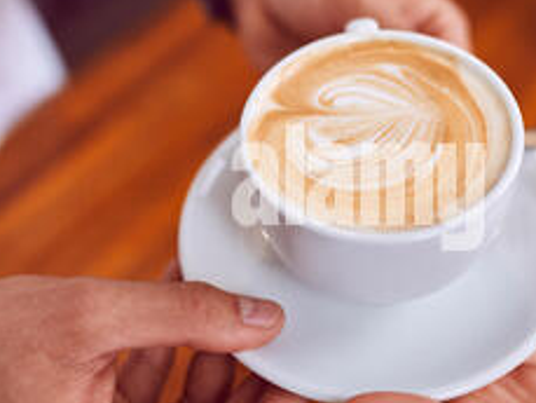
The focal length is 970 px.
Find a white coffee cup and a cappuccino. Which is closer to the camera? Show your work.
White coffee cup: pixel (385, 249), depth: about 32.0 cm
Cappuccino: pixel (378, 134), depth: about 36.1 cm
Depths: 32.0 < 36.1
Answer: white coffee cup
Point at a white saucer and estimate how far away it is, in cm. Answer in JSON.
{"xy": [408, 331], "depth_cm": 35.3}
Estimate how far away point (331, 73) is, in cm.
37.9
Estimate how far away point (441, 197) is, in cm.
33.9
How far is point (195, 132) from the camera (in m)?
0.493
